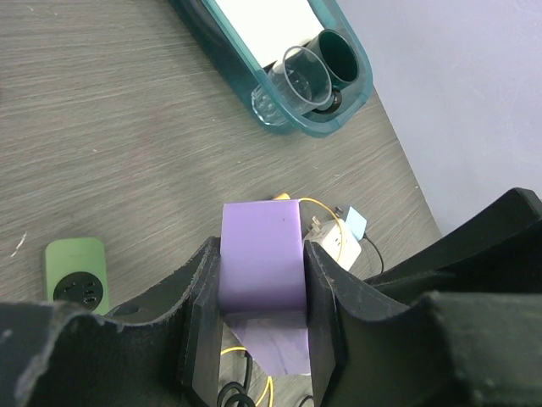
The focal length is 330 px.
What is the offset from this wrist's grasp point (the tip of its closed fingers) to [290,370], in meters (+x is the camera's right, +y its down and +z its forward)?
(0.015, 0.080, 0.048)

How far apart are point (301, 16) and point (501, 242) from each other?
0.48 m

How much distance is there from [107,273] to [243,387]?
18.6 cm

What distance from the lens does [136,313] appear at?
6.8 cm

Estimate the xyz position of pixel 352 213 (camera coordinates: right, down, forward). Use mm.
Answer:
(127, 12, 523)

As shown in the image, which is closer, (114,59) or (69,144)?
(69,144)

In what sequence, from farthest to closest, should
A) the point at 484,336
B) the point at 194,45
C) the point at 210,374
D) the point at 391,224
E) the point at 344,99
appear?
the point at 391,224
the point at 344,99
the point at 194,45
the point at 210,374
the point at 484,336

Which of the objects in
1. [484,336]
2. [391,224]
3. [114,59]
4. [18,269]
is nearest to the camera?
[484,336]

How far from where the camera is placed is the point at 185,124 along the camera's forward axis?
41.1 centimetres

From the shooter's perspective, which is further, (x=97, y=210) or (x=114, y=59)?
(x=114, y=59)

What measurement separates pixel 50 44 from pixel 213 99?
0.19 m

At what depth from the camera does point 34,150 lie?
30.8cm

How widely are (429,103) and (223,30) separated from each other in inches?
18.97

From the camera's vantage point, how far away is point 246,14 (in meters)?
0.43

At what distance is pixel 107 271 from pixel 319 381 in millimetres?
284

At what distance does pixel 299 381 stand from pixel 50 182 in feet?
1.19

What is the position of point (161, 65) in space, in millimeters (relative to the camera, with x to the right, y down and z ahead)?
(-137, -173, 410)

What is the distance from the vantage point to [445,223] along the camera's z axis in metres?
0.76

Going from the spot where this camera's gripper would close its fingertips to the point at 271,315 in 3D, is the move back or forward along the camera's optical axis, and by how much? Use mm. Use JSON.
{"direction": "back", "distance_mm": 31}

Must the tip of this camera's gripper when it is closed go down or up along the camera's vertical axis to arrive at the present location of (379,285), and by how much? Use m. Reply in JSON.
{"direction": "down", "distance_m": 0.025}

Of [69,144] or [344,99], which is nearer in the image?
[69,144]

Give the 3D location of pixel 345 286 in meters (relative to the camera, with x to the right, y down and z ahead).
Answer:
(0.020, 0.022, 0.090)

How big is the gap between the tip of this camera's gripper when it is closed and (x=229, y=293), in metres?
0.04

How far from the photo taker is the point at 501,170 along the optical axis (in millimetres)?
641

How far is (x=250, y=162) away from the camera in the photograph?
0.46 meters

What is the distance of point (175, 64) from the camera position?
0.42m

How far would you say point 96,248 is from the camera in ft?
0.96
